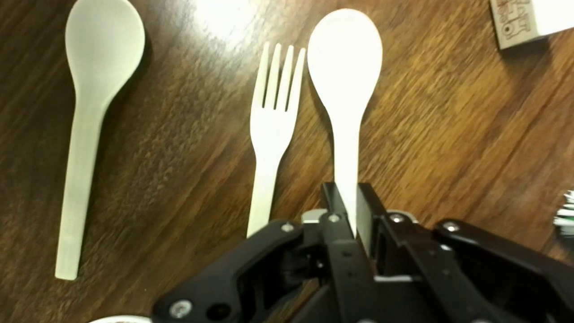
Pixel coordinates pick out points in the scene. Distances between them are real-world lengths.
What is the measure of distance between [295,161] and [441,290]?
0.371 ft

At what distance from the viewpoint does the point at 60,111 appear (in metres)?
0.17

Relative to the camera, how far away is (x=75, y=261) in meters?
0.17

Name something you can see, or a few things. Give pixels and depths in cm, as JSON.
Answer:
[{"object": "plastic fork", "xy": [273, 130], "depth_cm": 17.7}, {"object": "pale cream spoon", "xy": [345, 58], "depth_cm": 17.0}]

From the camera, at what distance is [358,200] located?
16.2 centimetres

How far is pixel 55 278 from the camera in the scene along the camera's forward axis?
174mm

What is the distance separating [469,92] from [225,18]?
0.472 ft

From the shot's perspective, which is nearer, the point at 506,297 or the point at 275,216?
the point at 506,297

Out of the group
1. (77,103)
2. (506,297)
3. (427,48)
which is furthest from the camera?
(427,48)

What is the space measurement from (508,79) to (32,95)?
261mm

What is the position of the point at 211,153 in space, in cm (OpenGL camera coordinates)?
(-4.2, 0.6, -17.9)

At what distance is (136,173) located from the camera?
175 mm

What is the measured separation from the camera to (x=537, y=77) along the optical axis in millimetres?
195

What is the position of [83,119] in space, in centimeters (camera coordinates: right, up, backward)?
(-10.1, 2.2, -16.2)

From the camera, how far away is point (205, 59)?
0.18 m

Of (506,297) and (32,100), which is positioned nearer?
(506,297)

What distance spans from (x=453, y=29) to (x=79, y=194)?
22.1 centimetres

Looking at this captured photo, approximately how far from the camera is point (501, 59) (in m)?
0.19
